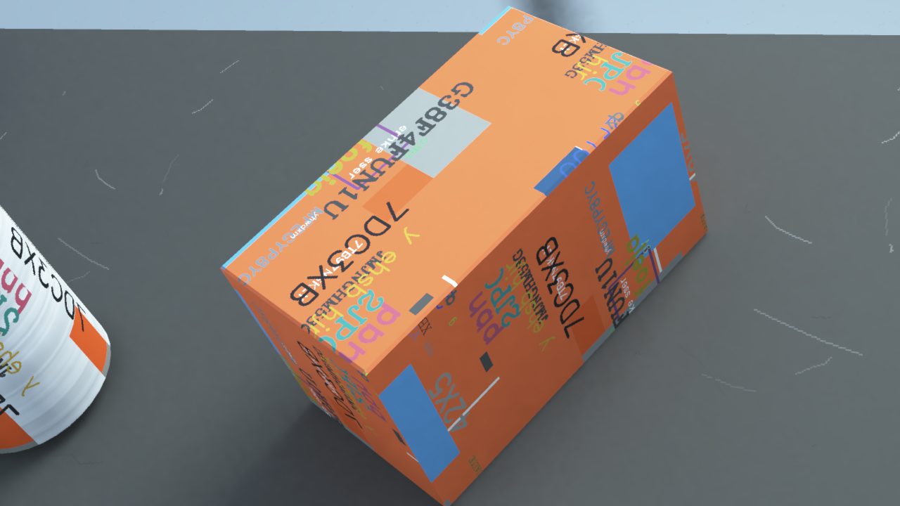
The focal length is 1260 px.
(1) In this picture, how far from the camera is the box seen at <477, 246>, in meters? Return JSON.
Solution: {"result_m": 0.336}
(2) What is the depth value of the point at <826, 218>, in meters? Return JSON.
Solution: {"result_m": 0.398}
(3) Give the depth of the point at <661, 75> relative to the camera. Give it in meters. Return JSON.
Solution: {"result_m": 0.357}
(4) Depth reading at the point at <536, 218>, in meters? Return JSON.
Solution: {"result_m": 0.342}
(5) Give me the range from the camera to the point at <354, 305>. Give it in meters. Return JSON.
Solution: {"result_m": 0.335}
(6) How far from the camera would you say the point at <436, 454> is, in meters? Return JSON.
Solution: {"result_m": 0.355}
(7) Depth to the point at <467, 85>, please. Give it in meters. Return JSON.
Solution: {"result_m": 0.379}
